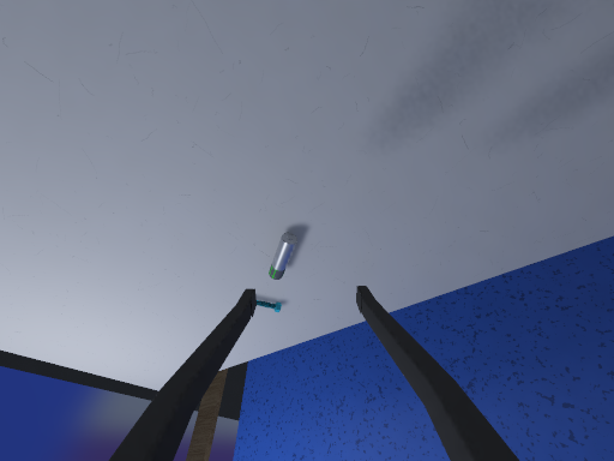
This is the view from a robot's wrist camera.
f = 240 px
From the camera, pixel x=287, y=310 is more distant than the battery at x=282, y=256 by 10.9 centimetres.
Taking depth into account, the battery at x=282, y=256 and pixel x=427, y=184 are 16.6 centimetres apart.
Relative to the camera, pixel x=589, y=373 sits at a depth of 41.8 centimetres.
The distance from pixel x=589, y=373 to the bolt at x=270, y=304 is 56.7 centimetres.
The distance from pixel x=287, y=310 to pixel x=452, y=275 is 24.4 centimetres.
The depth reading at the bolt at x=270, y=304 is 35.5 centimetres.
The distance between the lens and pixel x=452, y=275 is 32.7 centimetres.
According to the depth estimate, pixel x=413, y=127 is 19.6 centimetres from the camera.
